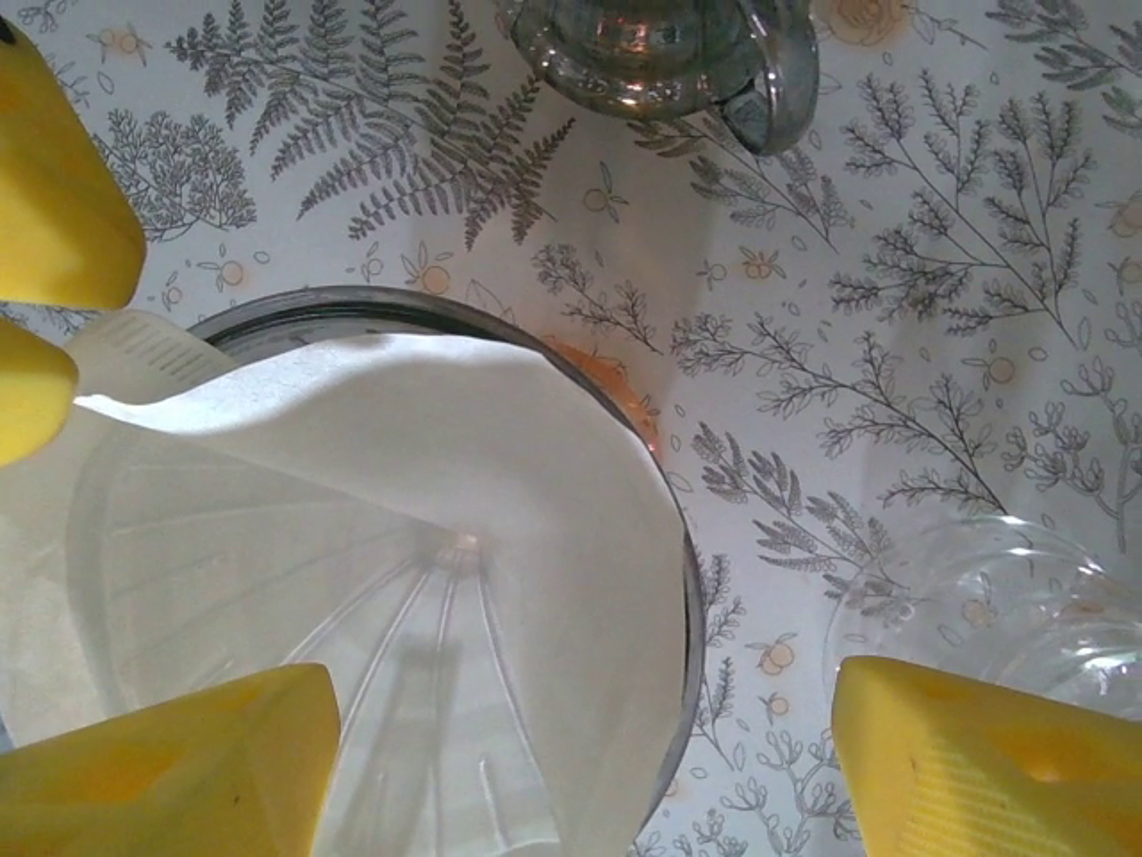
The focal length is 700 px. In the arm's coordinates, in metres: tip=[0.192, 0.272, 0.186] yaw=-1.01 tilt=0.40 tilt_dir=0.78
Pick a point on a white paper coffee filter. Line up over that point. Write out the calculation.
White paper coffee filter: pixel (446, 449)
Going straight down, the gripper lands at: (592, 649)
Error right in the picture ~ -0.025 m
Error up in the picture ~ 0.031 m
Picture right, in the arm's axes = (cos(yaw), sin(yaw)) = (cos(-1.01), sin(-1.01)) = (0.532, -0.847)
Picture up, in the arm's axes = (-sin(yaw), cos(yaw)) = (0.847, 0.532)
Move = error right * picture right + error up * picture up = -0.025 * (0.532, -0.847) + 0.031 * (0.847, 0.532) = (0.013, 0.038) m
New position = tip + move = (0.192, 0.272) + (0.013, 0.038) = (0.205, 0.310) m
Distance to move = sqrt(0.013**2 + 0.038**2) = 0.040 m
Lined up already (within 0.02 m)? 0.040 >= 0.02, so no
